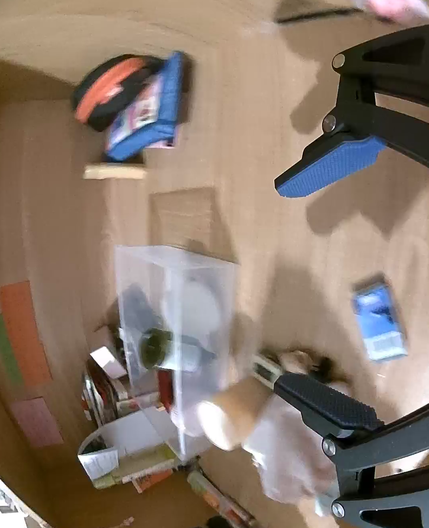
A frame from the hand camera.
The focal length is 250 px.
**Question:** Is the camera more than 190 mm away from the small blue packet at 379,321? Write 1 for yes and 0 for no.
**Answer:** 0

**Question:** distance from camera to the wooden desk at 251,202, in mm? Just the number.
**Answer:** 218

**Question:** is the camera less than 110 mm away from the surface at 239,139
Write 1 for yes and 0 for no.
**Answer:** 0

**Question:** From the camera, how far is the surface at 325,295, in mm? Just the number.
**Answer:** 170

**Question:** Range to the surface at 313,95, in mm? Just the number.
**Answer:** 150

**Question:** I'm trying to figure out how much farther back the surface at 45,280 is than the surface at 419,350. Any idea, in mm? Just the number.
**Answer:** 239

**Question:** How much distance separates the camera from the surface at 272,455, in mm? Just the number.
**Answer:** 147

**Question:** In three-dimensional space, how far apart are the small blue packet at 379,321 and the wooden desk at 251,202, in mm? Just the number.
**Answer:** 145

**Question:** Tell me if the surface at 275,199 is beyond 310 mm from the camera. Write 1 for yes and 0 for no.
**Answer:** 0

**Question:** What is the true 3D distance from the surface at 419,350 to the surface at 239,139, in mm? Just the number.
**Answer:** 230

